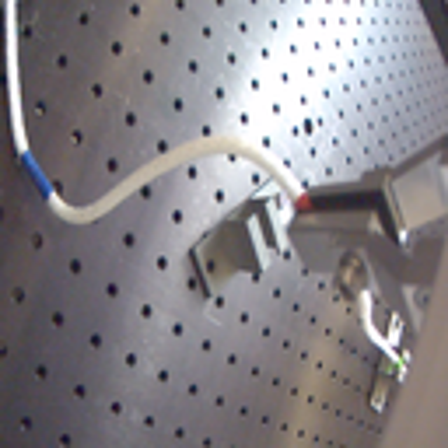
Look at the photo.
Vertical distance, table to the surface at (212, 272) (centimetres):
0.0
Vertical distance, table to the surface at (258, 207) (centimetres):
1.9
